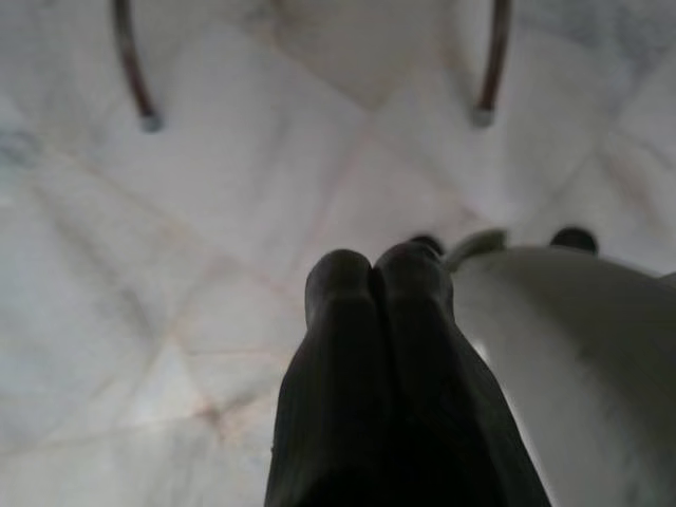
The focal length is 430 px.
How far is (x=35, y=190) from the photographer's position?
1.952 feet

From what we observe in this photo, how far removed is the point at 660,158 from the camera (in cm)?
55.5

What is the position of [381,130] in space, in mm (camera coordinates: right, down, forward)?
(52, -160, 562)

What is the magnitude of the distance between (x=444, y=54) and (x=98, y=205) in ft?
1.66

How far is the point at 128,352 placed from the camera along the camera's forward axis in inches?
24.23

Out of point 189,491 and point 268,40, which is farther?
point 189,491

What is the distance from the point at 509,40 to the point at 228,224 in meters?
0.44

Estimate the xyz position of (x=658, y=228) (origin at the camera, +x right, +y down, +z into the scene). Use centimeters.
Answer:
(41.7, -3.2, 56.3)

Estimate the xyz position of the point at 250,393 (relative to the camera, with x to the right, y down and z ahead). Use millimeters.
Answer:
(-129, 200, 610)

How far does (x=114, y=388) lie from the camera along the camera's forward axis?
24.49 inches

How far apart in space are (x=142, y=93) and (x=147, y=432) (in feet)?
1.54

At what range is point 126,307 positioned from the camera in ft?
2.00

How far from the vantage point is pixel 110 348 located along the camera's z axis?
2.023ft

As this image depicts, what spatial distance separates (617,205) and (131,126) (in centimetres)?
65.4

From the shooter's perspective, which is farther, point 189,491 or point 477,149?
point 189,491

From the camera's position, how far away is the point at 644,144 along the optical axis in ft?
1.81

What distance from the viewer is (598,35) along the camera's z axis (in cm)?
54.1

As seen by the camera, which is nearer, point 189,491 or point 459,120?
point 459,120

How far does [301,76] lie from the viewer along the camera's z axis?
22.01 inches

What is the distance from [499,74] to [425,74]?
0.10 meters

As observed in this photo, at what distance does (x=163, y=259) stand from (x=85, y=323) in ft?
0.50
